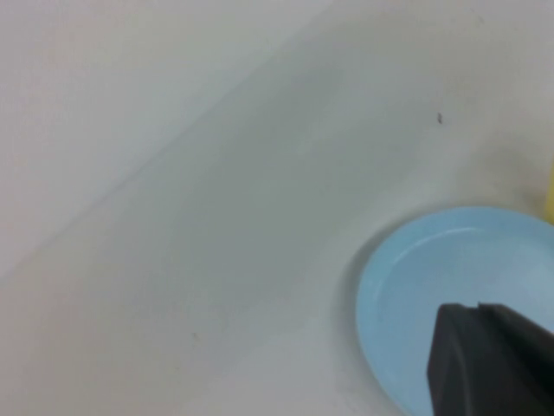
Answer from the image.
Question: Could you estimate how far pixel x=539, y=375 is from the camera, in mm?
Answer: 90 millimeters

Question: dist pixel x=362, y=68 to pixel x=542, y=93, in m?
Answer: 0.184 meters

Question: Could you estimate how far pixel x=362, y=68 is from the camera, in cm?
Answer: 58.7 centimeters

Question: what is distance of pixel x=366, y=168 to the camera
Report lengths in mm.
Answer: 504 millimeters

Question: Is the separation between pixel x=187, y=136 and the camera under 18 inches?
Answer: no

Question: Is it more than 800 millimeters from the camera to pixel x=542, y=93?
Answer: no

